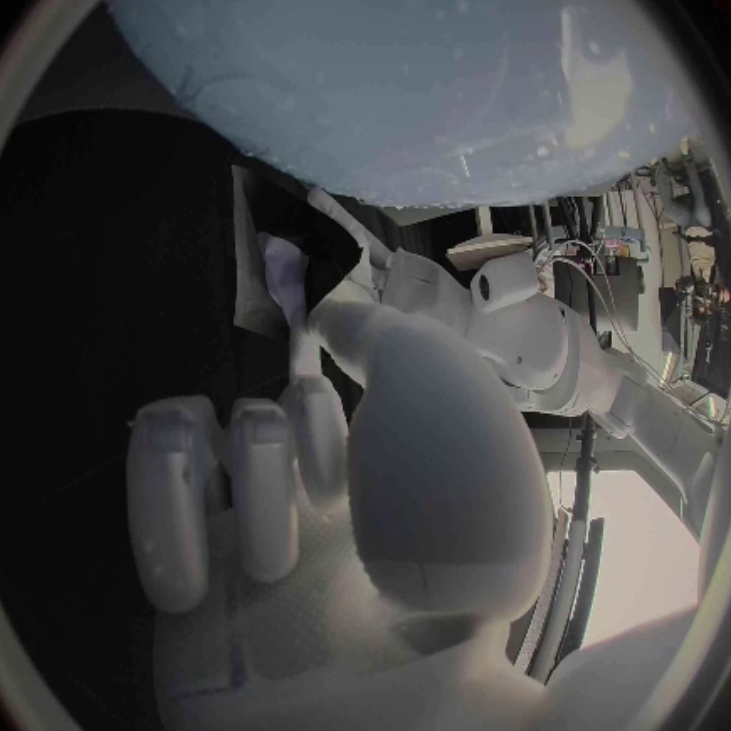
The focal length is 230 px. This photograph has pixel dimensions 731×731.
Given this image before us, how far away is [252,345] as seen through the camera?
0.559m

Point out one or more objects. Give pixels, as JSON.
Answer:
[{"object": "packet", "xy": [251, 293]}]

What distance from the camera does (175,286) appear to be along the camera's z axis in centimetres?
37.4

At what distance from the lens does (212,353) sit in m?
0.457

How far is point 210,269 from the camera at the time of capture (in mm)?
450

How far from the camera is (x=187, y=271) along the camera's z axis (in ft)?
1.303

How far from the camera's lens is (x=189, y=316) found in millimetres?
405

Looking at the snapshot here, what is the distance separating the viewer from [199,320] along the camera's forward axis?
1.398ft

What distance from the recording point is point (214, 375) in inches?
18.03
